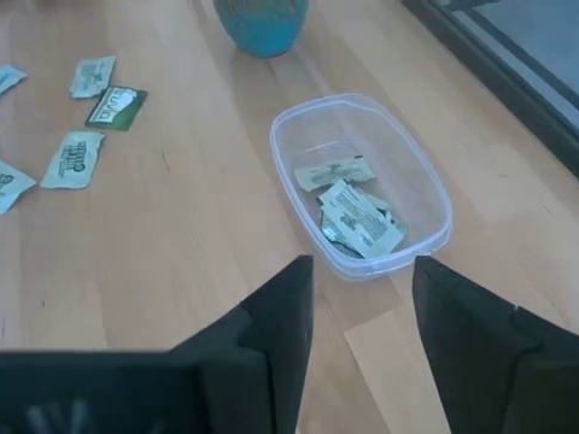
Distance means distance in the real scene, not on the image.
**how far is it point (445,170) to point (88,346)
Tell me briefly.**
Roughly 294 millimeters.

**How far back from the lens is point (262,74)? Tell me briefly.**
Estimated at 399 millimeters.

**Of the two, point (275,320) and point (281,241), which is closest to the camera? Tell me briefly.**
Point (275,320) is closer.

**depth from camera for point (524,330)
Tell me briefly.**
Roughly 62 millimeters.

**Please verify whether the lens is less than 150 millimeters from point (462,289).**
Yes.

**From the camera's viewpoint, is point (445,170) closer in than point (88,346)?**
No.

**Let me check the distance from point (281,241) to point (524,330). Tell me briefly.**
It's about 235 millimeters.

